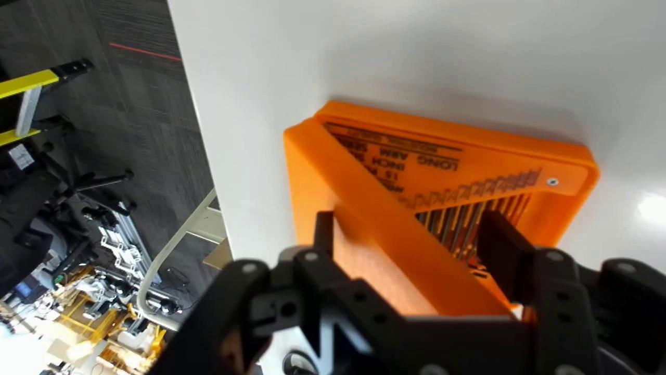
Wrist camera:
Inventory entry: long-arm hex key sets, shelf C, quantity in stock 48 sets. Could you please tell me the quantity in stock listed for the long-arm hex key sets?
48 sets
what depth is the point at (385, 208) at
approximately 16 centimeters
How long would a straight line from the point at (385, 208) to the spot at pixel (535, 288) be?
approximately 7 centimeters
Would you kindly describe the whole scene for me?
A black gripper is reaching towards a plastic tool case that holds a row of metal keys, on a pale, smooth surface. Beyond the edge of that surface is a dark floor, with various pieces of equipment and clutter in the background.
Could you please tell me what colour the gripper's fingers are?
The gripper's fingers are black.
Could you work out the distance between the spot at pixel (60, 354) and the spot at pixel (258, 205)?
approximately 689 centimeters
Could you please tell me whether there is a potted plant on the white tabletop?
No, there isn't.
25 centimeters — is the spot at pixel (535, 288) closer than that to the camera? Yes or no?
yes
